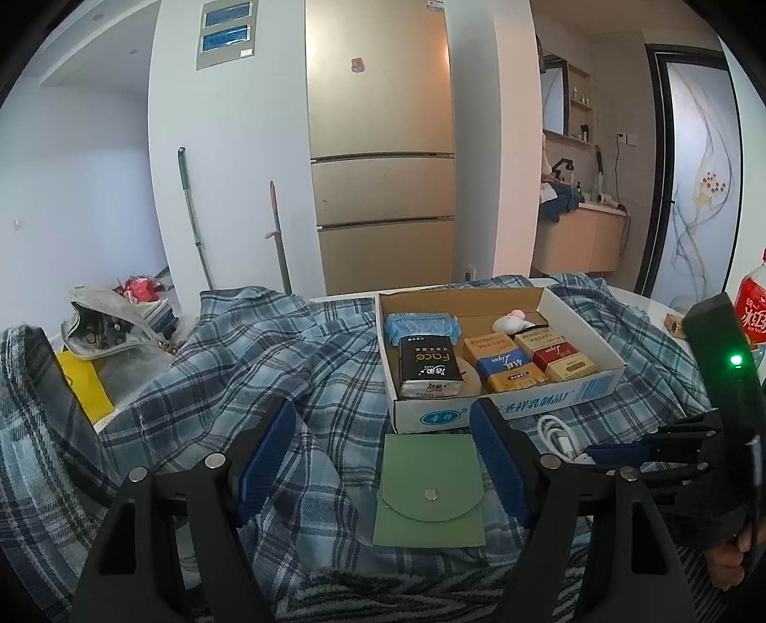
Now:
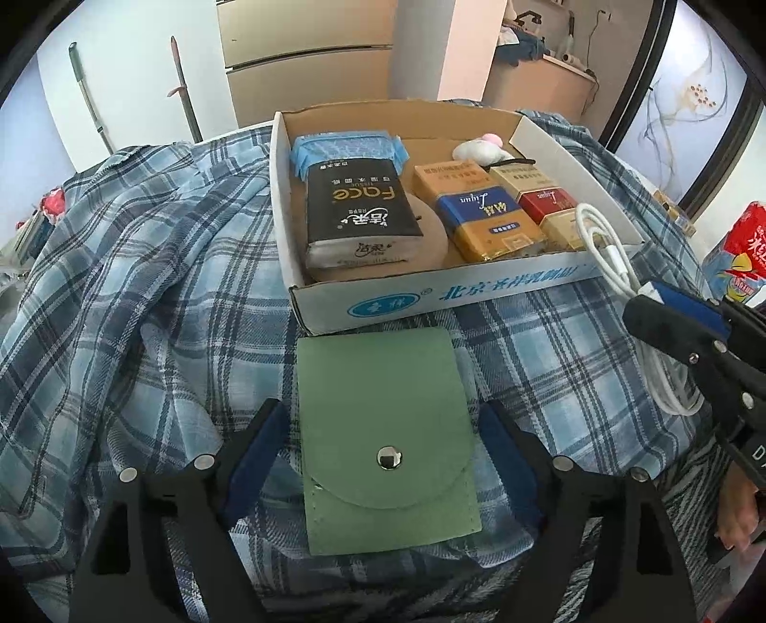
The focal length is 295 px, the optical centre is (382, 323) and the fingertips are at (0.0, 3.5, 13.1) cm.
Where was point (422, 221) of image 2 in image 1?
[465, 374]
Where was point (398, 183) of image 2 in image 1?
[452, 352]
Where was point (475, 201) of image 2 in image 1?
[501, 360]
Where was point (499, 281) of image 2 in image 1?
[509, 406]
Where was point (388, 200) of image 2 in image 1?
[446, 361]
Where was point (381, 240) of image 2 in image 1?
[441, 382]
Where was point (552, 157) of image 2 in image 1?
[564, 318]
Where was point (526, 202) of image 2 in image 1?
[536, 356]
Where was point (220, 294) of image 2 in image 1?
[340, 405]
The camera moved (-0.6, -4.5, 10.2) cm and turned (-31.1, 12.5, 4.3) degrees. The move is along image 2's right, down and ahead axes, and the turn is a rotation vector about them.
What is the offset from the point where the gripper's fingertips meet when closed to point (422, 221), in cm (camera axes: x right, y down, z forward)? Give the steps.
Match in image 1: (465, 374)
Lens distortion: too large to triangulate
Depth by eye ≈ 15.4 cm
Right of the camera ≈ 2.2 cm
Down from the camera ≈ -5.6 cm
Offset = (right, down, depth) - fingertips = (2.2, -5.6, 15.4) - (0.0, 3.5, 13.1) = (2.2, -9.1, 2.3) cm
If I closed now, would that point be between the fingertips? no
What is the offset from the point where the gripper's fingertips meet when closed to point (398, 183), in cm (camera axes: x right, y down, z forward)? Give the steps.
Match in image 1: (452, 352)
Lens distortion: small
With the camera's turn undone = (452, 352) rotated by (31.1, -12.5, -4.3) degrees = (384, 180)
Parallax in x = 384 - 398 = -14 px
Pixels from centre = 384 - 382 = 2 px
Depth = (focal length × move right - pixels from centre × move ahead) / parallax = (295 × (-0.6) - 2 × 10.2) / (-14) = (-177 - 20.4) / (-14) = -197.4 / (-14) = 14.1 cm
Right of the camera ≈ 0.8 cm
Down from the camera ≈ -7.3 cm
Offset = (right, down, depth) - fingertips = (0.8, -7.3, 14.1) - (0.0, 3.5, 13.1) = (0.8, -10.8, 1.0) cm
If I closed now, would that point be between the fingertips? no
